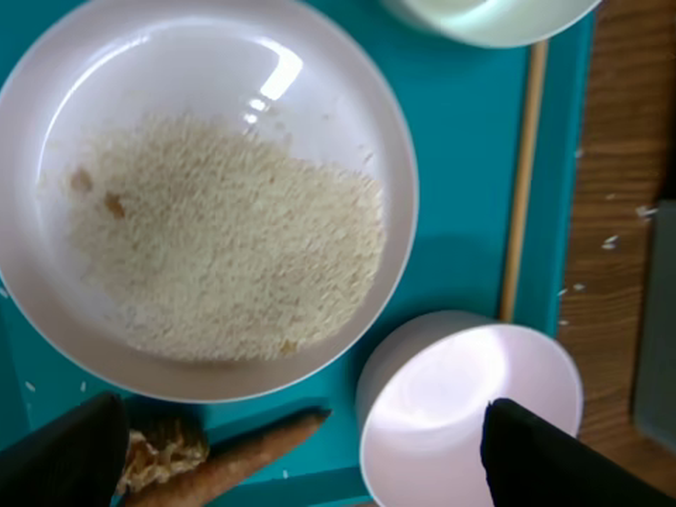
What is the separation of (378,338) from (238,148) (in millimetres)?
127

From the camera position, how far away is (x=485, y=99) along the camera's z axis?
9.26 inches

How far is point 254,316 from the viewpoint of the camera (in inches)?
8.96

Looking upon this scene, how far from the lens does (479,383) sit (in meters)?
0.271

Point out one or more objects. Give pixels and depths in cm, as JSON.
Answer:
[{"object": "carrot", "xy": [265, 451], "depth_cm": 24.2}, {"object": "bowl", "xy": [468, 410], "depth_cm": 27.5}, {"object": "wooden stick", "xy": [524, 185], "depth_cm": 25.1}]

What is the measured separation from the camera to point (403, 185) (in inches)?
8.59

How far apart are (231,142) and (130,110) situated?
0.045 metres

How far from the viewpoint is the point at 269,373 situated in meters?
0.232

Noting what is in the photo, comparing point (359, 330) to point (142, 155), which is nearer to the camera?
point (142, 155)

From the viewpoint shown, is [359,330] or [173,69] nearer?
[173,69]

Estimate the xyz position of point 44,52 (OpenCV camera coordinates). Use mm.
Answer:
(-112, -76, 166)

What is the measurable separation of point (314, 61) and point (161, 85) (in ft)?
0.218

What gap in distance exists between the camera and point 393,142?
21.1 centimetres

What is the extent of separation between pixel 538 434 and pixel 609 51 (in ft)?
0.799

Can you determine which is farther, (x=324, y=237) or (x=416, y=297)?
(x=416, y=297)

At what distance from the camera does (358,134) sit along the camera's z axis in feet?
0.698

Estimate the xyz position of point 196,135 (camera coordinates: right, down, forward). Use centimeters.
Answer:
(-6.3, -5.2, 19.9)

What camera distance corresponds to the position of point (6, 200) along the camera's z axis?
7.07 inches
